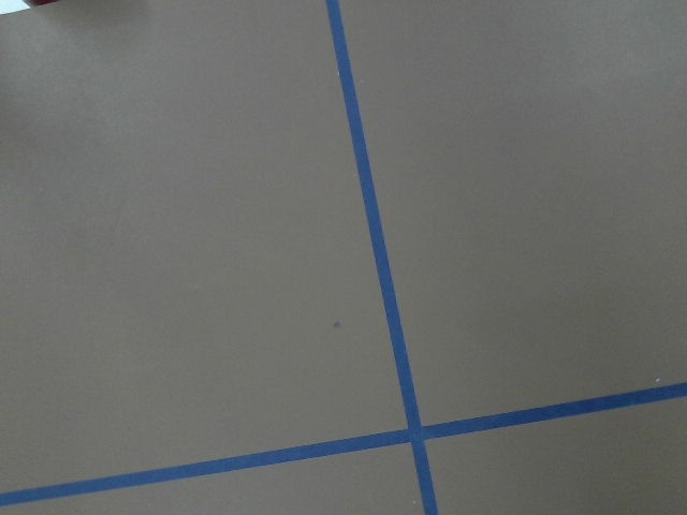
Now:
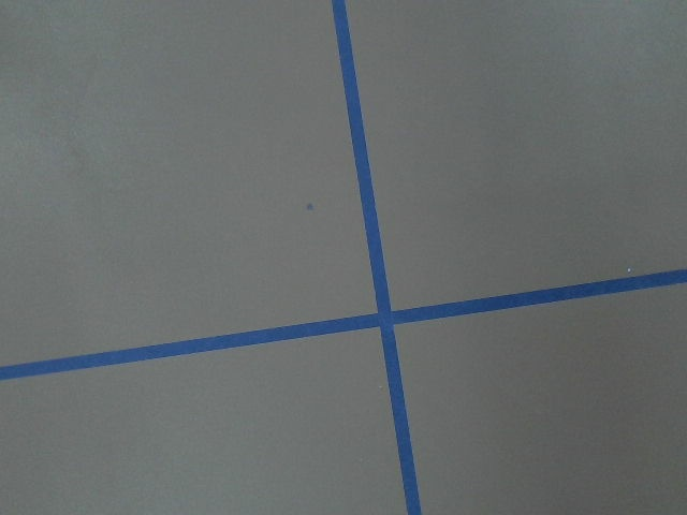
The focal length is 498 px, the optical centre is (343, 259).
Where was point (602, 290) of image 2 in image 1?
[632, 400]
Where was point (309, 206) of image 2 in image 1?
[336, 324]
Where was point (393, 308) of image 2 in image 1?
[423, 423]
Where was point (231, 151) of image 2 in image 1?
[259, 273]
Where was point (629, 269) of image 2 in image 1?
[658, 379]
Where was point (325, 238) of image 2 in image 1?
[353, 355]
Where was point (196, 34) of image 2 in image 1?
[222, 160]
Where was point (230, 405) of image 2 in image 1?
out of view
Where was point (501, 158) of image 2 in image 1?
[524, 271]
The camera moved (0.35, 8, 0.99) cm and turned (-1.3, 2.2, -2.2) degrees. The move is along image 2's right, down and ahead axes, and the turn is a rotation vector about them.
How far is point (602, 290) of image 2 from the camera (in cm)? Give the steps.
In image 1: (632, 400)
Lens distortion: small
With the camera's turn undone = (632, 400) rotated by (1.3, -2.2, 2.2) degrees = (600, 395)
Parallax in y = 395 − 290 = 105 px
Pixels from centre = 395 − 259 = 136 px
Depth = (focal length × move down − pixels from centre × move ahead) ÷ parallax = (498 × 8 − 136 × 0.99) ÷ 105 = (3984 − 134.64) ÷ 105 = 3849.36 ÷ 105 = 36.7 cm
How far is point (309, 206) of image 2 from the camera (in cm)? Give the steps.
In image 1: (336, 324)
Lens distortion: small
With the camera's turn undone = (336, 324) rotated by (1.3, -2.2, 2.2) degrees = (315, 312)
Parallax in y = 312 − 206 = 106 px
Pixels from centre = 312 − 259 = 53 px
Depth = (focal length × move down − pixels from centre × move ahead) ÷ parallax = (498 × 8 − 53 × 0.99) ÷ 106 = (3984 − 52.47) ÷ 106 = 3931.53 ÷ 106 = 37.1 cm
